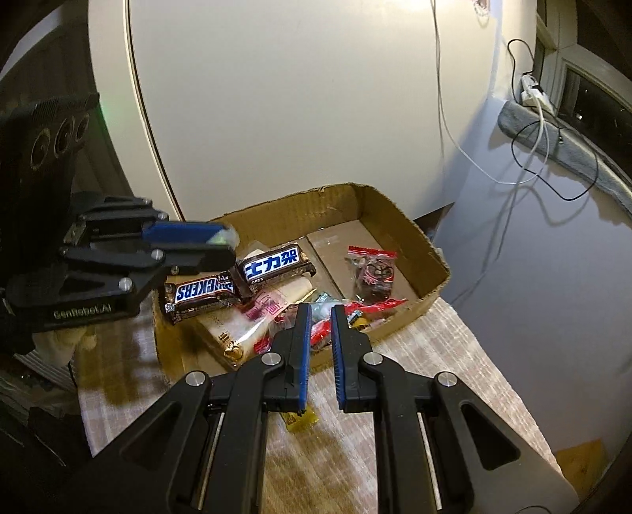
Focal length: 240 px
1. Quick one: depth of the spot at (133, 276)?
9.1 centimeters
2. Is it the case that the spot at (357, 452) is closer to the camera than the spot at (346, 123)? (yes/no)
yes
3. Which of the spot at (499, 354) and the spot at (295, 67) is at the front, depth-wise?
the spot at (295, 67)
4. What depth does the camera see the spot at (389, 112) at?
30.7 centimeters
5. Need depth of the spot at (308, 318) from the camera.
10.4 centimeters
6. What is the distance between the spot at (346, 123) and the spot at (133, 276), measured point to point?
29.7 centimeters
